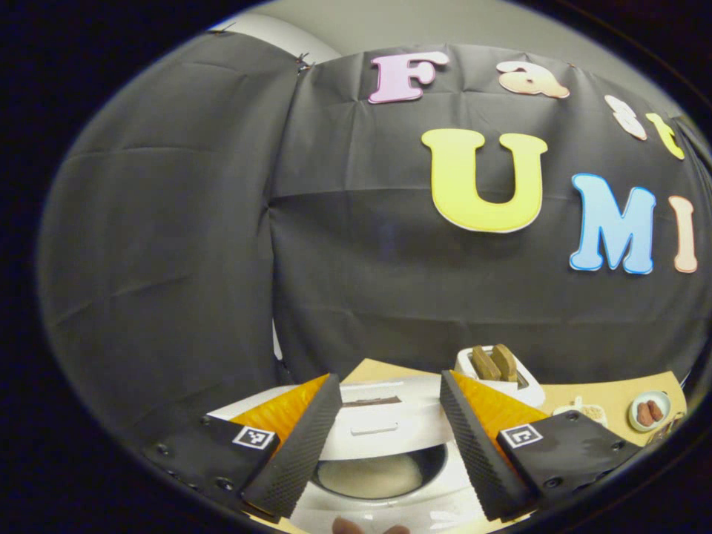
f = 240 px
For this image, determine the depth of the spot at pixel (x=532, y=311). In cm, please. Roughly 41.6 centimeters from the viewpoint.
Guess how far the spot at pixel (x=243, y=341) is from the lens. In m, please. I'd estimate 0.604 meters.
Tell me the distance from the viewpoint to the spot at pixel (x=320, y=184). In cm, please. About 56.8 centimeters.
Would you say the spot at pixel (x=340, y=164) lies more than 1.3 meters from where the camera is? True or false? false
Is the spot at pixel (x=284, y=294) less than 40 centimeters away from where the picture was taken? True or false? false
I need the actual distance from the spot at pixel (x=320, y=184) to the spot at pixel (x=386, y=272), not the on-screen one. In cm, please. About 30.2 centimeters apart.
